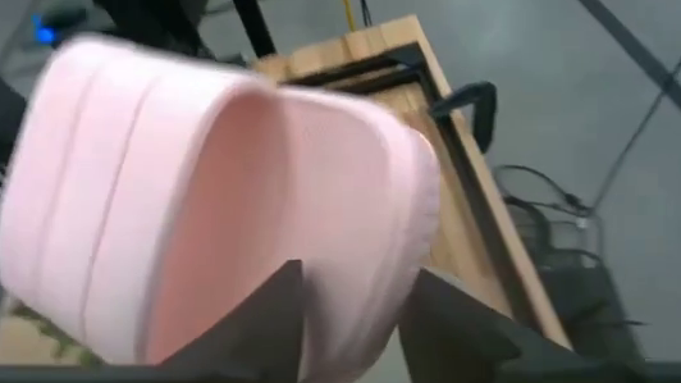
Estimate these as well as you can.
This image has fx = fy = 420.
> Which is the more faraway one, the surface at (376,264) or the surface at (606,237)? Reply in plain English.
It's the surface at (606,237).
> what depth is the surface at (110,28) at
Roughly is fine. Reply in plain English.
About 36 inches.
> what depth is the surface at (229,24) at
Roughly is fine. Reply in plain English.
Maybe 99 inches.
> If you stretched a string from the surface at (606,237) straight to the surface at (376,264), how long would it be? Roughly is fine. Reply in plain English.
Roughly 61 inches.
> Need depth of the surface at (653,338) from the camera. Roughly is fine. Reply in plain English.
Roughly 47 inches.
